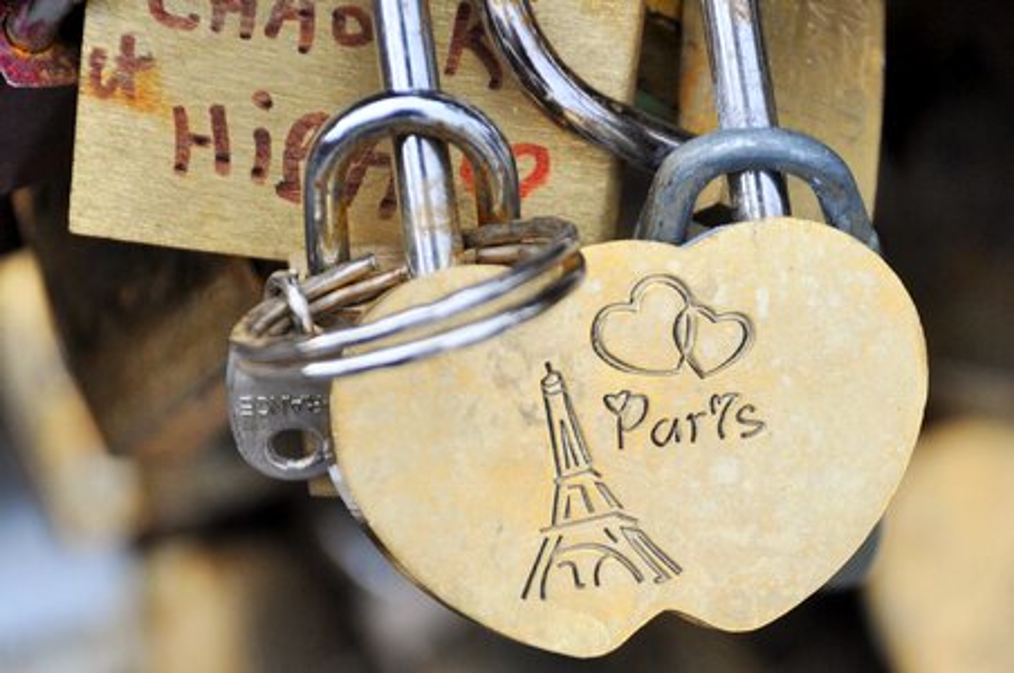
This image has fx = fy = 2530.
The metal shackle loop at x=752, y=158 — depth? about 22.3 centimeters
